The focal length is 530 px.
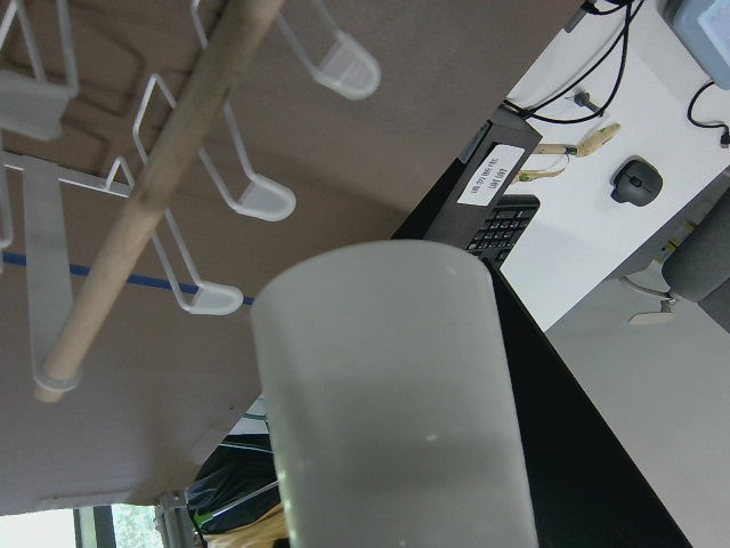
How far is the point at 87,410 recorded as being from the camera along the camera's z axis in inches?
21.16

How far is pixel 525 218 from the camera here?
0.770 m

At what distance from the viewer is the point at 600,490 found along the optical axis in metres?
0.440

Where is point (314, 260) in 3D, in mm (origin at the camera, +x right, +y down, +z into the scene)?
(-13, -3, 129)

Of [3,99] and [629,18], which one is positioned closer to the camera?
[3,99]

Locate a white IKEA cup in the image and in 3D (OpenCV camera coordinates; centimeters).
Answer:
(388, 389), at (0.5, 2.6, 11.5)

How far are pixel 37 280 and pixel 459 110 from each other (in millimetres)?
341

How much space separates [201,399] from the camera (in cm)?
60.7

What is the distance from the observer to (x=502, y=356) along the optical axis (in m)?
0.138

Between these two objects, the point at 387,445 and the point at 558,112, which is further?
the point at 558,112

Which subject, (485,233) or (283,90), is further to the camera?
(485,233)

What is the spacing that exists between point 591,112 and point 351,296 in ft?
2.201

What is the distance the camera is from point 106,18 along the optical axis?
0.297 meters

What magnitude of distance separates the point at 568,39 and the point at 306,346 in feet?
1.924

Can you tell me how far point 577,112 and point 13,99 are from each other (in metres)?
0.654

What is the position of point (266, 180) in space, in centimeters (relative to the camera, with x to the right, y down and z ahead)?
(-4.3, -3.9, 22.5)

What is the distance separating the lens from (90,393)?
0.521 m

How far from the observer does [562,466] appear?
0.469 meters
